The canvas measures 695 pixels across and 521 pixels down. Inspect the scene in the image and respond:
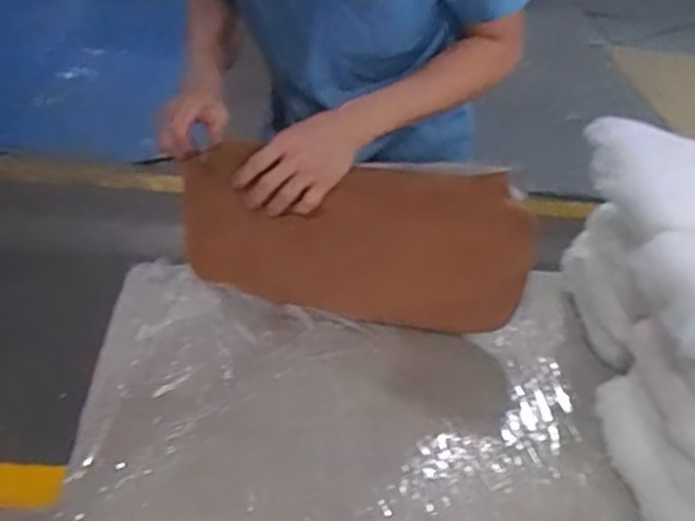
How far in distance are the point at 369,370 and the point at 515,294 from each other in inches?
8.33

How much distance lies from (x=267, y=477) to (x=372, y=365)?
22.0cm

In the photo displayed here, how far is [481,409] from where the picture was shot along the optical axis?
35.68 inches

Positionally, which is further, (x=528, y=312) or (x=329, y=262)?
(x=528, y=312)

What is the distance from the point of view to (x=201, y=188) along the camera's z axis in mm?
911

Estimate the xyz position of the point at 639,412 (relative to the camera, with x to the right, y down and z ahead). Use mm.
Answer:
(335, 175, 837)

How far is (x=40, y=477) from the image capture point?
61.63 inches

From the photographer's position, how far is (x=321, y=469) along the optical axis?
0.814 m

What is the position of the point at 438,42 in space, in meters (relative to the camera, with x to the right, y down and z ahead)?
(0.123, -0.296, 0.971)

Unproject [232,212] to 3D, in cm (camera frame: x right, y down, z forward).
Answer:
(-14.8, -6.2, 92.3)

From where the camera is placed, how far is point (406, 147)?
105.4 cm

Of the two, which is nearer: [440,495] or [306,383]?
[440,495]

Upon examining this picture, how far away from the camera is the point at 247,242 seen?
954 mm

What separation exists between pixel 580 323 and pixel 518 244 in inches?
8.20

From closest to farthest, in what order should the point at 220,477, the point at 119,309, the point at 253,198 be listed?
the point at 220,477 → the point at 253,198 → the point at 119,309

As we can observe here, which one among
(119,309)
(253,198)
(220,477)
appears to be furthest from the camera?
(119,309)

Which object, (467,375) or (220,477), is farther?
(467,375)

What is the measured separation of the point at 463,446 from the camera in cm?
86.7

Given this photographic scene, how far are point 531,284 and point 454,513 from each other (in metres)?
0.408

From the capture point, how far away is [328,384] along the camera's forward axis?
914mm

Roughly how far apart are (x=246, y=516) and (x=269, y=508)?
0.085 feet

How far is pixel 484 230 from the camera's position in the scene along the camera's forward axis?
0.885m

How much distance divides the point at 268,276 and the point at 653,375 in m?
0.491
